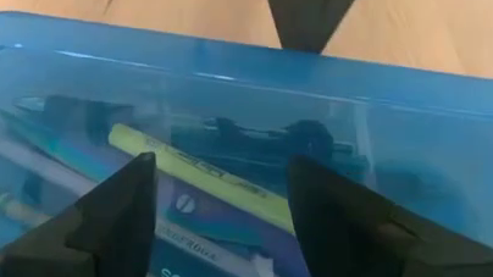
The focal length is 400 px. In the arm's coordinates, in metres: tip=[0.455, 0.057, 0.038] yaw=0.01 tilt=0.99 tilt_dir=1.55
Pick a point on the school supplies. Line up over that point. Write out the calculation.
School supplies: at (190, 178)
Spot straight below the gripper: (217, 226)
Error right in the image ≈ -0.010 m
Error up in the image ≈ 0.017 m
Image right, in the arm's axes = (cos(yaw), sin(yaw)) = (cos(0.01), sin(0.01)) = (1.000, 0.010)
Image up, in the arm's axes = (-sin(yaw), cos(yaw)) = (-0.010, 1.000)
Move = error right × image right + error up × image up = -0.010 × (1.000, 0.010) + 0.017 × (-0.010, 1.000) = (-0.010, 0.017) m
New position = tip + move = (0.455, 0.057) + (-0.010, 0.017) = (0.445, 0.074) m
Distance to move = √((-0.010)² + 0.017²) = 0.01972 m
Lined up before moving (within 0.02 m)? 0.01972 < 0.02, so yes
